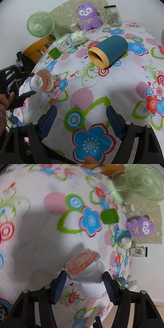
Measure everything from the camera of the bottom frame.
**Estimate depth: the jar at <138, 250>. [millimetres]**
433 mm

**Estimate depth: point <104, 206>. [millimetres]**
255 mm

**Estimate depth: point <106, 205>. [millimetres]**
271 mm

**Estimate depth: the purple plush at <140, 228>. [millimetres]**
386 mm

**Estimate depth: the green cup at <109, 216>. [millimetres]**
215 mm

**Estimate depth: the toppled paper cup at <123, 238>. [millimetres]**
294 mm

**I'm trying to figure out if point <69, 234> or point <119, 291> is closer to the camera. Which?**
point <119, 291>

